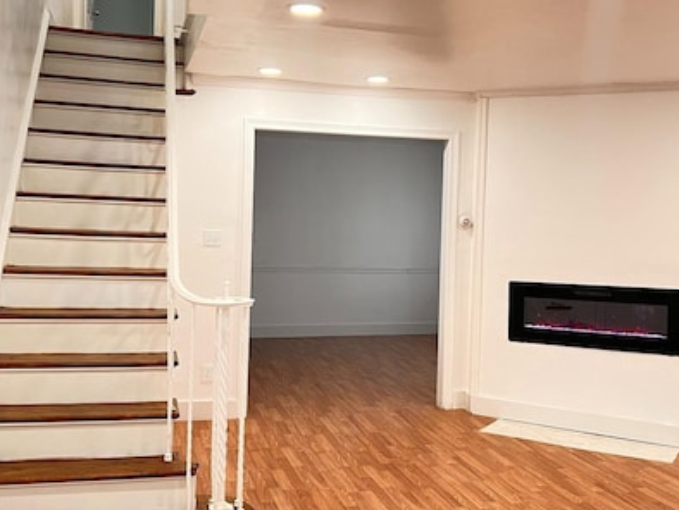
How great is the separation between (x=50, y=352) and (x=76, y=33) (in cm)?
246

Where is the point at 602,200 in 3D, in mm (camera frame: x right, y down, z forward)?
(1716, -355, 4827)

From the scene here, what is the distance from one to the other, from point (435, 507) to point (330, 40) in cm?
237

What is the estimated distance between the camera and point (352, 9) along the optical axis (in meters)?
3.23

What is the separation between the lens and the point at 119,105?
4675 millimetres

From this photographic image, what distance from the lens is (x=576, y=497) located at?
3777 millimetres

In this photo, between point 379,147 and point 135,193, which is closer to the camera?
point 135,193

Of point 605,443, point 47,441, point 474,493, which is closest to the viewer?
point 47,441

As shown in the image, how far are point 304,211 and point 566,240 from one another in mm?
4046

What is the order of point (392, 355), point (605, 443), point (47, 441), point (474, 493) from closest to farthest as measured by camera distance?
point (47, 441) → point (474, 493) → point (605, 443) → point (392, 355)

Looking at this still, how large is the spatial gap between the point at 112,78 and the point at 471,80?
231cm

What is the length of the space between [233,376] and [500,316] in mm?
1855

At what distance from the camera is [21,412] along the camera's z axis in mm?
3135

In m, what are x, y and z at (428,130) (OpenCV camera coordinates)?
(0.63, -0.89, 5.29)

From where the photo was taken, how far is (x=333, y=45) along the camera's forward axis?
3.93 meters

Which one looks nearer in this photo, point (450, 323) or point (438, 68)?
point (438, 68)

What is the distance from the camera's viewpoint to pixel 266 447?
4.54m

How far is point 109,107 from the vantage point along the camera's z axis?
14.9 ft

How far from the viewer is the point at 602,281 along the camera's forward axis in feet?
15.9

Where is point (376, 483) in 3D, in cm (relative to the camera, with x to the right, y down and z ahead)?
(20, 119, 395)

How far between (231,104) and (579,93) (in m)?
2.31

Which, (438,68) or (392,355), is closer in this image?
(438,68)

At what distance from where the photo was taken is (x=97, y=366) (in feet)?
10.8
